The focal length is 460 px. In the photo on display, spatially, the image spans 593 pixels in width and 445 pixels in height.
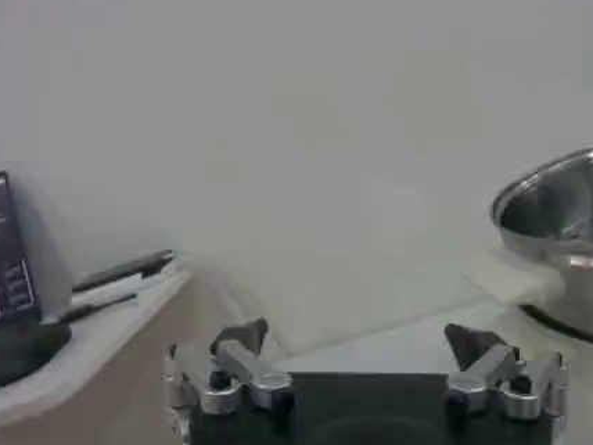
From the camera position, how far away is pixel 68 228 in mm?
824

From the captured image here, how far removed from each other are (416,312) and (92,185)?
58.0 cm

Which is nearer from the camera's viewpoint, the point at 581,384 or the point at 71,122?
the point at 581,384

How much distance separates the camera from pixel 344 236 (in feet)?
2.402

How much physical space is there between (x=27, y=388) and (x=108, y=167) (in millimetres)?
397

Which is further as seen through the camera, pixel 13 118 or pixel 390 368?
pixel 13 118

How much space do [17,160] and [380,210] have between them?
617 millimetres

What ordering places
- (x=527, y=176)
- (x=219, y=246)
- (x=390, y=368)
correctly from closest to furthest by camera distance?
(x=527, y=176)
(x=390, y=368)
(x=219, y=246)

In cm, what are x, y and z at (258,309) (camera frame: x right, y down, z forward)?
(-6.3, 14.9, 79.4)

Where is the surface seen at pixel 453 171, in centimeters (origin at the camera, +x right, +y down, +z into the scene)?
(23.8, -7.8, 67.2)

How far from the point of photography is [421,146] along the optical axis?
672 millimetres

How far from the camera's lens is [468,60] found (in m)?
0.627

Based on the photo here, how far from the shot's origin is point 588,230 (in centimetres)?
43.4

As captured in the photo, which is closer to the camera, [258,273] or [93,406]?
[258,273]

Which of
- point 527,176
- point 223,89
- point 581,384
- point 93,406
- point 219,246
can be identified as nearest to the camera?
point 581,384

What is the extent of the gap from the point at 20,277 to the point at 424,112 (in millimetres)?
696

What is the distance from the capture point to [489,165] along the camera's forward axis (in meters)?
0.659

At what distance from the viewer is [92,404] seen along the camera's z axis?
34.94 inches

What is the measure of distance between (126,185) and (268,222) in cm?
24.6

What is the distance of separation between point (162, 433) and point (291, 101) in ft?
2.136

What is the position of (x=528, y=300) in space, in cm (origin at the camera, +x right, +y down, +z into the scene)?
(16.1, 5.4, 30.5)

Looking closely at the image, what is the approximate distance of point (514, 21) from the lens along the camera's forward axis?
59.9 centimetres

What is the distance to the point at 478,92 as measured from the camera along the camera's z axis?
0.635 metres
